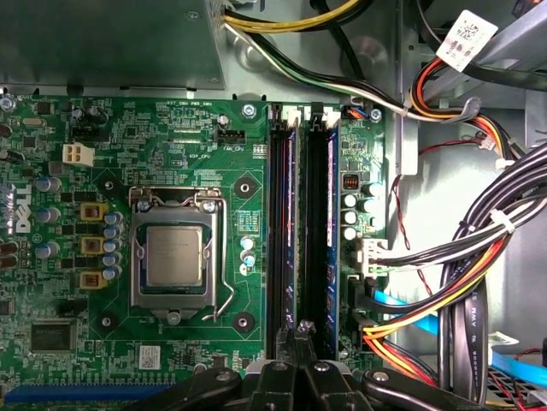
To pick up the processor socket, how wide is it across?
Answer: About 3.0 cm across.
Could you estimate how far the green motherboard is from the camera?
Answer: Looks like 18.9 cm.
